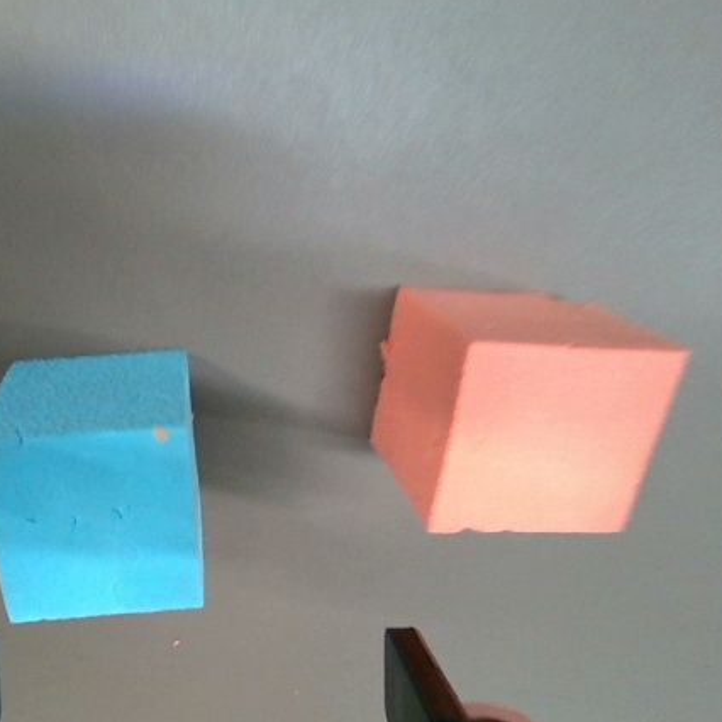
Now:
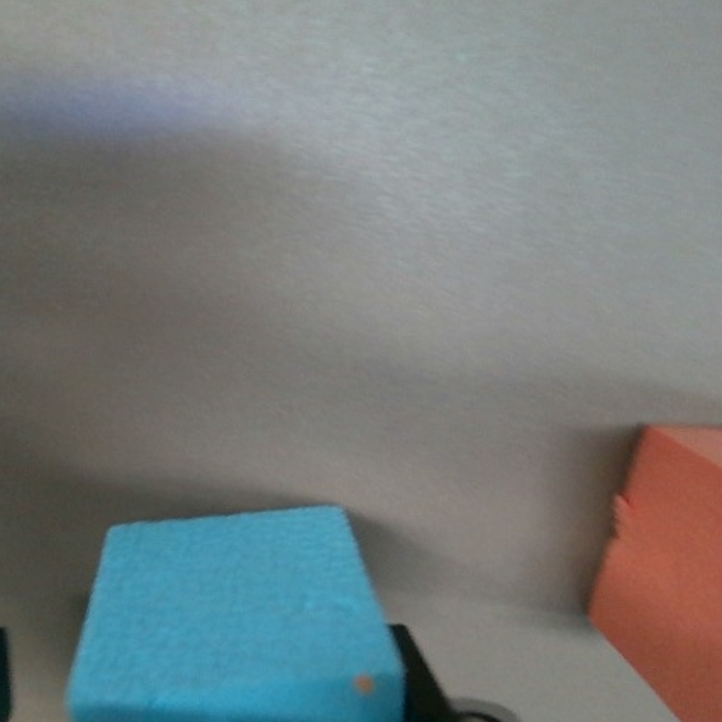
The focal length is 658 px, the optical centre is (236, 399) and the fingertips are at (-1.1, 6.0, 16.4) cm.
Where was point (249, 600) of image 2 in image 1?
[100, 396]
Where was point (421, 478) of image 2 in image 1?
[241, 329]
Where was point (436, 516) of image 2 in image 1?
[253, 359]
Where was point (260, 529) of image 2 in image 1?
[122, 362]
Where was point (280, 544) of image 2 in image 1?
[133, 369]
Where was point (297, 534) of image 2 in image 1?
[147, 364]
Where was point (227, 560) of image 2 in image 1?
[92, 377]
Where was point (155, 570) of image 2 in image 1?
[39, 383]
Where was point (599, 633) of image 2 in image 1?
[372, 447]
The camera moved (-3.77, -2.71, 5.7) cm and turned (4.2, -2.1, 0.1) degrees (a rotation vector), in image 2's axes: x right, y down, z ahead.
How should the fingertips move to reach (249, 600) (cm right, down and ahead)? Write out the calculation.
Match in image 1: (100, 396)
Lens distortion: small
Without the rotation = (100, 396) rotated by (-4.2, 2.1, -0.1) degrees = (125, 444)
Disparity in y = 444 - 600 = -156 px
Pixels from centre = 444 - 399 = 45 px
Depth = (focal length * move down - pixels from centre * move ahead) / disparity = (658 * (-2.71) - 45 * 5.7) / (-156) = (-1783.18 - 256.5) / (-156) = -2039.68 / (-156) = 13.1 cm
Right of the camera = (x - centre x) * depth / focal length = (249 - 236) * 13.1 / 658 = 0.3 cm
Down from the camera = (y - centre y) * depth / focal length = (600 - 399) * 13.1 / 658 = 4.0 cm
From the fingertips = (right, down, depth) - fingertips = (0.3, 4.0, 13.1) - (-1.1, 6.0, 16.4) = (1.4, -2.0, -3.3) cm
Is that point where the fingertips would close? no
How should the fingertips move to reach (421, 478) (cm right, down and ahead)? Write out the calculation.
Match in image 1: (241, 329)
Lens distortion: small
Without the rotation = (241, 329) rotated by (-4.2, 2.1, -0.1) degrees = (265, 377)
Disparity in x = 265 - 421 = -156 px
Pixels from centre = 265 - 236 = 29 px
Depth = (focal length * move right - pixels from centre * move ahead) / disparity = (658 * (-3.77) - 29 * 5.7) / (-156) = (-2480.66 - 165.3) / (-156) = -2645.96 / (-156) = 17.0 cm
Right of the camera = (x - centre x) * depth / focal length = (421 - 236) * 17.0 / 658 = 4.8 cm
Down from the camera = (y - centre y) * depth / focal length = (478 - 399) * 17.0 / 658 = 2.0 cm
From the fingertips = (right, down, depth) - fingertips = (4.8, 2.0, 17.0) - (-1.1, 6.0, 16.4) = (5.9, -4.0, 0.6) cm
Is that point where the fingertips would close? no
